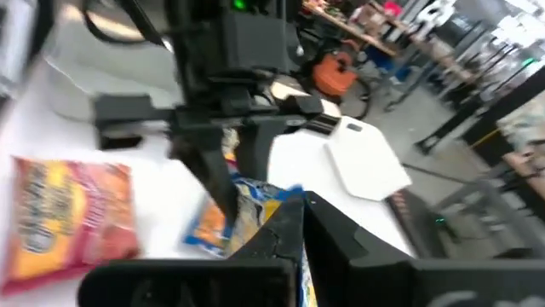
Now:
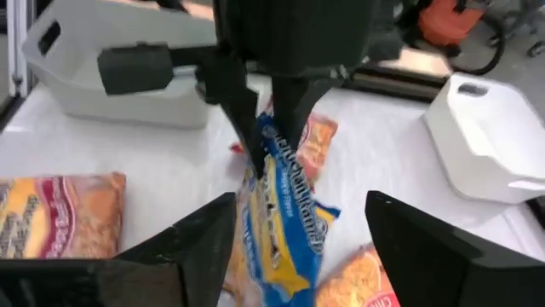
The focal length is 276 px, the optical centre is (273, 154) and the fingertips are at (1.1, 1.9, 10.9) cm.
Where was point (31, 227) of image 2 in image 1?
[72, 196]
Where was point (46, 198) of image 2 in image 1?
[76, 176]
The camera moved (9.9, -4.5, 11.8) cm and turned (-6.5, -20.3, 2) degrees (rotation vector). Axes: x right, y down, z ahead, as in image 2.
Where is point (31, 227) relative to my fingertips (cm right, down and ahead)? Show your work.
In image 1: (72, 196)
Lens distortion: small
Without the rotation = (72, 196) rotated by (6.5, 20.3, -2) degrees = (197, 164)
Parallax in x = 197 - 31 = 166 px
Pixels from centre = 197 - 273 = -76 px
Depth = (focal length × move right - pixels from centre × move ahead) / parallax = (276 × 9.9 - (-76) × 11.8) / 166 = (2732.4 - (-896.8)) / 166 = 3629.2 / 166 = 21.9 cm
Right of the camera ≈ -19.5 cm
Down from the camera ≈ 5.8 cm
Offset = (right, down, depth) - fingertips = (-19.5, 5.8, 21.9) - (1.1, 1.9, 10.9) = (-20.6, 3.9, 11.0) cm
Would the fingertips close on that exact spot? no
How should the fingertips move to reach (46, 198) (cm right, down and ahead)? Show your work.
In image 1: (76, 176)
Lens distortion: small
Without the rotation = (76, 176) rotated by (6.5, 20.3, -2) degrees = (199, 148)
Parallax in x = 199 - 46 = 153 px
Pixels from centre = 199 - 273 = -74 px
Depth = (focal length × move right - pixels from centre × move ahead) / parallax = (276 × 9.9 - (-74) × 11.8) / 153 = (2732.4 - (-873.2)) / 153 = 3605.6 / 153 = 23.6 cm
Right of the camera ≈ -19.7 cm
Down from the camera ≈ 3.7 cm
Offset = (right, down, depth) - fingertips = (-19.7, 3.7, 23.6) - (1.1, 1.9, 10.9) = (-20.8, 1.8, 12.7) cm
Would the fingertips close on that exact spot? no
